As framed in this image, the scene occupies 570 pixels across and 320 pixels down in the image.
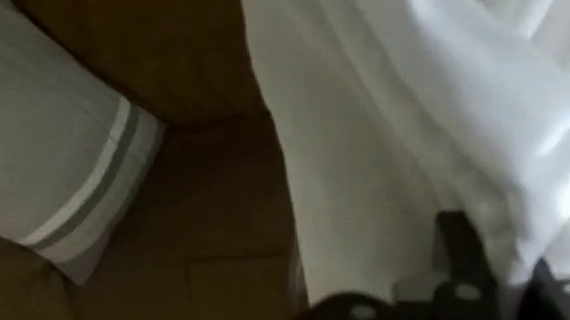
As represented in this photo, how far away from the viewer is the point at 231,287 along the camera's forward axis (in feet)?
3.810

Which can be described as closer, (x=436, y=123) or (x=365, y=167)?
(x=436, y=123)

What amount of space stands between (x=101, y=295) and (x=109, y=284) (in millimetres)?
23

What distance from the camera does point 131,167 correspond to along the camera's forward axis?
1197 mm

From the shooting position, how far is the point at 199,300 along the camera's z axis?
1.181 meters

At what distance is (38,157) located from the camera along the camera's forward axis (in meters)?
1.050

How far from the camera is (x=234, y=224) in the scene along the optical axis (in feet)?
3.804

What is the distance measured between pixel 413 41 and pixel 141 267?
1.099 meters

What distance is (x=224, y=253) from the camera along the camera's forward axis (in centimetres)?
115.2

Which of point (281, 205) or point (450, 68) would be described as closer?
point (450, 68)

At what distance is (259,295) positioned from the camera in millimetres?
1161

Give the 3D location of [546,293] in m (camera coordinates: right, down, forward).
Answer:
(0.046, 0.023, 0.125)

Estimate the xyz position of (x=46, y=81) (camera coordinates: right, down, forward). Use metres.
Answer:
(-0.323, -0.106, 1.036)

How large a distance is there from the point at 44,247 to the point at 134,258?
13.9 cm

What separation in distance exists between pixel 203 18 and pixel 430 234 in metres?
0.887

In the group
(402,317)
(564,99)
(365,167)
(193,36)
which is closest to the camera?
(402,317)

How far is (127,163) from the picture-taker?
1.182 metres

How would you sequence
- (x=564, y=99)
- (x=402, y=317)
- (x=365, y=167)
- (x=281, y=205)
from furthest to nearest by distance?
(x=281, y=205)
(x=365, y=167)
(x=564, y=99)
(x=402, y=317)

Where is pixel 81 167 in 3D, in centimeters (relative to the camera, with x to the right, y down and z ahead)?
(-29.5, 1.1, 110.4)

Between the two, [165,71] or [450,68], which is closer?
[450,68]

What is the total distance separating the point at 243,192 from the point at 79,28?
13.43 inches

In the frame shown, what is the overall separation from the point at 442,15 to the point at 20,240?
1073 mm

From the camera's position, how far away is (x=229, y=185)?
3.887ft
